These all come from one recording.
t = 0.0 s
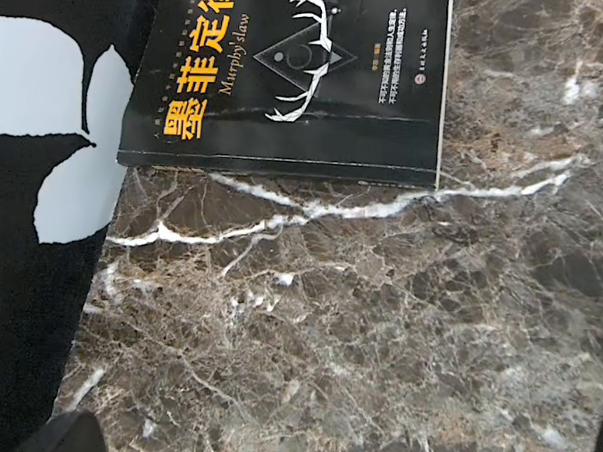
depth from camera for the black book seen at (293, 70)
Around 31.8cm.
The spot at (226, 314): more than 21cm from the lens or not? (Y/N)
Y
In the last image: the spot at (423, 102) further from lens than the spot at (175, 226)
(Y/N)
N
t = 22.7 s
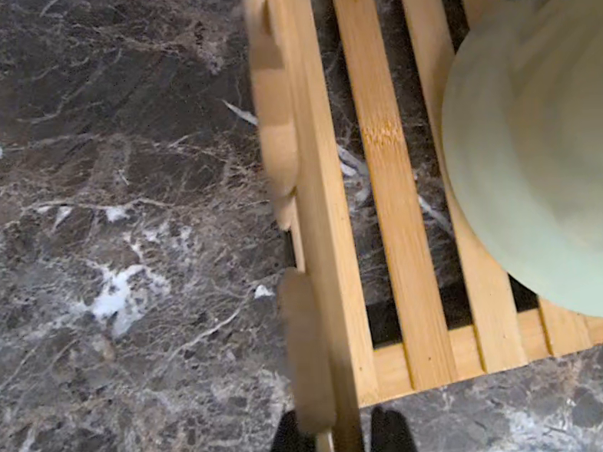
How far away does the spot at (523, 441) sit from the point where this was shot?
Estimated at 24.4cm.
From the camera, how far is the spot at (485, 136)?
19.9cm.
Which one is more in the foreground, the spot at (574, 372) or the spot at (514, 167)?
The spot at (514, 167) is closer to the camera.
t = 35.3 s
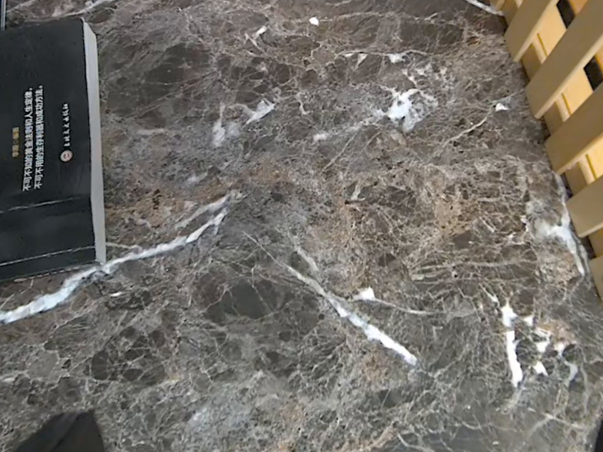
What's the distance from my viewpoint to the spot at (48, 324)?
About 30.1cm from the camera.
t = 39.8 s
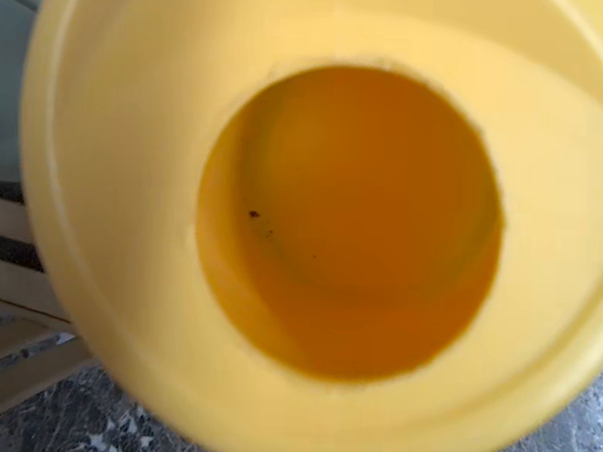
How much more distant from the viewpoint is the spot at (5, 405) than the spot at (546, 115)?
17.8cm.
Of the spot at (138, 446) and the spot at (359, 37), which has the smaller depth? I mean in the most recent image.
It's the spot at (359, 37).
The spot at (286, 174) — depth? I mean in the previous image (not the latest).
Somewhere near 31.5cm.
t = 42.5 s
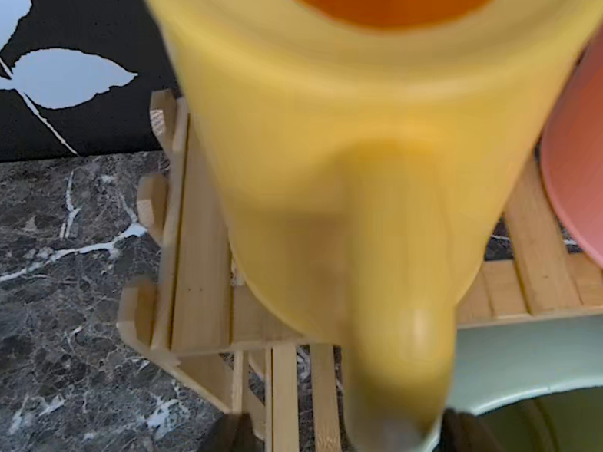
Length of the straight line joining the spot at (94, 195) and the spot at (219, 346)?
41.3cm or so.
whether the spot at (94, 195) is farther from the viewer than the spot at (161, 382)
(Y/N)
Y
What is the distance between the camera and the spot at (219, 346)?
Depth: 18.4cm.
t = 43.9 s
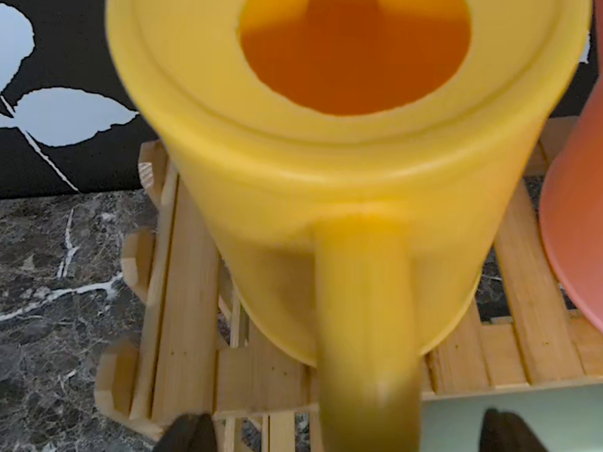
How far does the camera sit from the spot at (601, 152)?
It's roughly 13.9cm from the lens.
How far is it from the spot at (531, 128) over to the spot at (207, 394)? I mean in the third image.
About 24.0cm, straight-line.
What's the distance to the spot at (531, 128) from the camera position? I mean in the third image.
Looks like 31.4cm.
